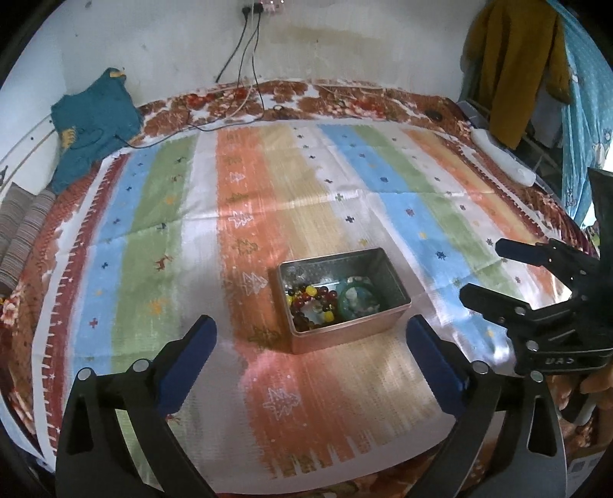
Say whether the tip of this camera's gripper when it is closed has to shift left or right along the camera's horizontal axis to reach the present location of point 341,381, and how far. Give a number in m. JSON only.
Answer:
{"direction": "right", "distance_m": 0.035}

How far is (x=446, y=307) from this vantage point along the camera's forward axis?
0.310 m

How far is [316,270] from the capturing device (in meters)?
0.296

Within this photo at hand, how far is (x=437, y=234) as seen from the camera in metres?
0.423

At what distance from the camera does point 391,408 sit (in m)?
0.213

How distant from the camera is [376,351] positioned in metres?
0.268

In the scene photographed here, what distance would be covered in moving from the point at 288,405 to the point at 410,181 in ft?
1.759

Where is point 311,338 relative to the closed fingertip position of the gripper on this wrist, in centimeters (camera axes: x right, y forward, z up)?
(0.1, 9.6, -5.1)

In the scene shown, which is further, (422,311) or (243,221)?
(243,221)

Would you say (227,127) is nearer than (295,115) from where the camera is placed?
Yes

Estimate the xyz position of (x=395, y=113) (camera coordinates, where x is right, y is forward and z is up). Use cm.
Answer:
(36.2, 83.7, 59.9)

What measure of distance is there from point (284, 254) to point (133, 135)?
2.478ft

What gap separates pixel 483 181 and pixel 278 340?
2.668ft

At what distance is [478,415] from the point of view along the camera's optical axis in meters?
0.043

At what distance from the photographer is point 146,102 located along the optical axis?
69.3 cm

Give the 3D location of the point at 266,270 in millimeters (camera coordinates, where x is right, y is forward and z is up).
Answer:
(-64, 334, -25)

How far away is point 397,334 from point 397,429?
127 mm

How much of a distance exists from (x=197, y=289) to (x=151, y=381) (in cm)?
25.4

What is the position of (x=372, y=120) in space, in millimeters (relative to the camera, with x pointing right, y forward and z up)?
(236, 782, 510)

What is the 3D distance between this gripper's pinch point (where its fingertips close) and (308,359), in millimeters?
155

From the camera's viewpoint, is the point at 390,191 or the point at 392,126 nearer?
the point at 390,191

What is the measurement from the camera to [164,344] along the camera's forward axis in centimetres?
23.9

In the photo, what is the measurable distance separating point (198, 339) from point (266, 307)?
0.671 ft

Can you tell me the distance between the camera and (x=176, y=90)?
0.715m

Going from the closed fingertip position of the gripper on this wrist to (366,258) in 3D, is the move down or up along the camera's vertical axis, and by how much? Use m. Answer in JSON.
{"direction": "up", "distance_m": 0.027}

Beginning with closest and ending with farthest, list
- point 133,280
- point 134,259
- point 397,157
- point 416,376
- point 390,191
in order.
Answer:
point 416,376, point 133,280, point 134,259, point 390,191, point 397,157

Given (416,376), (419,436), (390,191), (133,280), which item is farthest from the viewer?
(390,191)
